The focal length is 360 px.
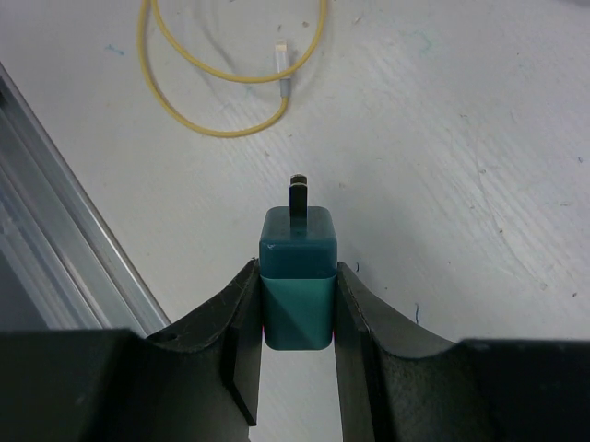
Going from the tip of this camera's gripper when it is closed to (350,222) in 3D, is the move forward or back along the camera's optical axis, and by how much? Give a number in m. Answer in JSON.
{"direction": "forward", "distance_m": 0.056}

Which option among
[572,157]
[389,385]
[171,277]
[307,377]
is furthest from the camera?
[171,277]

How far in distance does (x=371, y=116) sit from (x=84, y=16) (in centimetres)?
21.1

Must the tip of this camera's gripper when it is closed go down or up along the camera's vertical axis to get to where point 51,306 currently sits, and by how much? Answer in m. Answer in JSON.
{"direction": "down", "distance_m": 0.042}

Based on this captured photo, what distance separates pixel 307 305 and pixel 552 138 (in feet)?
0.49

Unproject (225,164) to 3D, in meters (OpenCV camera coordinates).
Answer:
(-0.048, -0.039, 0.225)

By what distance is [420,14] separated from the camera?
0.19 m

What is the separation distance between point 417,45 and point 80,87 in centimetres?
22.5

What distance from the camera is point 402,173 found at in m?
0.20

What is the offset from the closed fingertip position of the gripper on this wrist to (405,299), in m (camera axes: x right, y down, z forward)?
(0.058, 0.022, 0.051)

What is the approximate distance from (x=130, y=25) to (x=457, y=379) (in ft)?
0.92

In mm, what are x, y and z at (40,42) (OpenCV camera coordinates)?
(-189, -133, 258)

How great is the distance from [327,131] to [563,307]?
152 millimetres

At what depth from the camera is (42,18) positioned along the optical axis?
25.6 centimetres

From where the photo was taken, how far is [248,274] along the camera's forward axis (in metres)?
0.12

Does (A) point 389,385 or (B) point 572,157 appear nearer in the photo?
(A) point 389,385

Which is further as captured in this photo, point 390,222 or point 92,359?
point 390,222

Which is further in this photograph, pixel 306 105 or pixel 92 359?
pixel 306 105

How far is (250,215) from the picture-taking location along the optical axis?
22.3cm

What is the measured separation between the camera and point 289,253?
11.7cm

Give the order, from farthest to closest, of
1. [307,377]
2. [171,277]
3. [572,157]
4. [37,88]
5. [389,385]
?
[37,88] → [171,277] → [307,377] → [572,157] → [389,385]

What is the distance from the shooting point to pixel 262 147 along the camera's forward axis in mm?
217

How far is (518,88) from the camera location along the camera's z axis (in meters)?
0.18

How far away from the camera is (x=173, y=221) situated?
238 mm

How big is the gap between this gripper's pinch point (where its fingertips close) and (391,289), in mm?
75

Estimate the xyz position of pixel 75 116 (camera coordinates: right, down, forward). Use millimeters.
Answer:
(-161, -78, 255)
